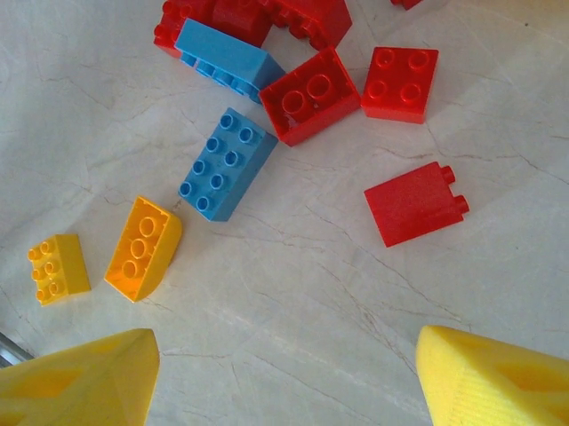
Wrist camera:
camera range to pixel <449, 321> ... 17.6 cm.
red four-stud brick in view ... Yes.
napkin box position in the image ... Not visible.
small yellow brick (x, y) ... <59, 269>
